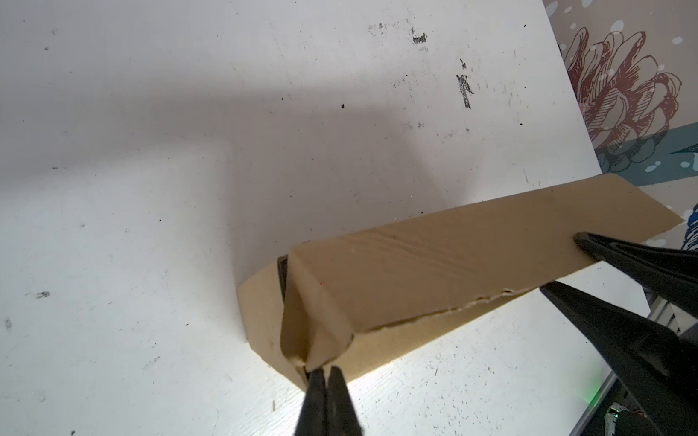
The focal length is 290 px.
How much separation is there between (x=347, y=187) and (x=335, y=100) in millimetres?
92

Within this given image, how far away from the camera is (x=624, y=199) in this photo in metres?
0.229

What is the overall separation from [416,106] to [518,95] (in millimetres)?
219

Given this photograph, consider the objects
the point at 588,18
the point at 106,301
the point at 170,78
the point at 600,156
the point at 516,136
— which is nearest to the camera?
the point at 106,301

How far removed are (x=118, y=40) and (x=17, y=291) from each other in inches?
7.66

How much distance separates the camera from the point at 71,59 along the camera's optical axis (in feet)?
0.677

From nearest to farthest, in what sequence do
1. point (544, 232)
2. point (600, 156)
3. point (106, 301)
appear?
point (544, 232) < point (106, 301) < point (600, 156)

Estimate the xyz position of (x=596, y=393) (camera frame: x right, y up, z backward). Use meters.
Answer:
(0.379, -0.255, -0.483)

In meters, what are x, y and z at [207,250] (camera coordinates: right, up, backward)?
(-0.123, -0.026, -0.239)

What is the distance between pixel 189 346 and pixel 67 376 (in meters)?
0.079

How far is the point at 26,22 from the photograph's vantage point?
7.68 inches

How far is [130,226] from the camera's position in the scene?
0.214m

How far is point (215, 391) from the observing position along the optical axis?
0.230m

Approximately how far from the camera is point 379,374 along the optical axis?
1.003 feet

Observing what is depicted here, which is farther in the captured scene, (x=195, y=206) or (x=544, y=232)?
(x=195, y=206)

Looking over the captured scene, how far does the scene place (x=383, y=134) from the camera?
13.59 inches

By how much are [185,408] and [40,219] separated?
0.559 ft

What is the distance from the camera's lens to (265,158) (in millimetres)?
273

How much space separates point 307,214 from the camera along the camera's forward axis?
28.7cm

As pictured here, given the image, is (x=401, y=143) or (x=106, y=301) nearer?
(x=106, y=301)

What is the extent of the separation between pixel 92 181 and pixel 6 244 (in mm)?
64

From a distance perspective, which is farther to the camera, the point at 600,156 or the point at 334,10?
the point at 600,156

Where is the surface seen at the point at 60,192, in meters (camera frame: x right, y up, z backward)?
(-0.214, 0.018, -0.195)
